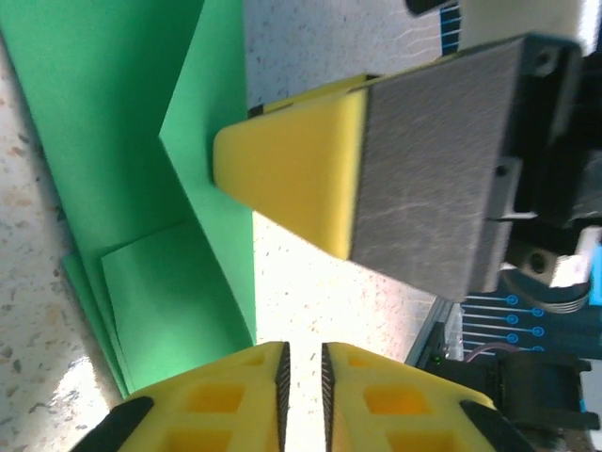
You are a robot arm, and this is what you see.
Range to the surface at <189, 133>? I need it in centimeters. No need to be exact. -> 9 centimeters.
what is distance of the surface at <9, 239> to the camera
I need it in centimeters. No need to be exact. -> Close to 8 centimeters.
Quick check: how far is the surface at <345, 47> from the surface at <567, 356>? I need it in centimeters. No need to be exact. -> I'd say 34 centimeters.
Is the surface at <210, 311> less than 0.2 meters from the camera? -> yes
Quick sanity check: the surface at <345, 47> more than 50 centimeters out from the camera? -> no
